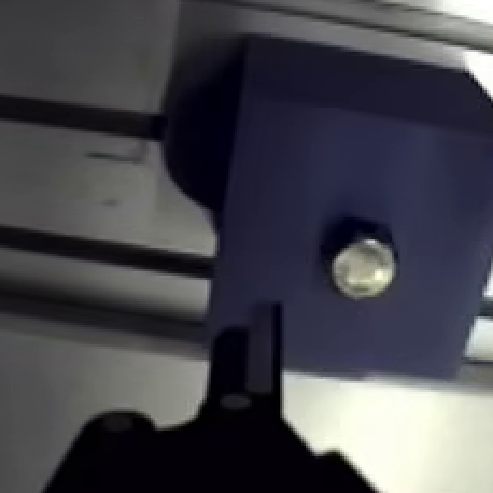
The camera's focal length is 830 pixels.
the small shiny bolt located at <362, 263> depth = 8 in
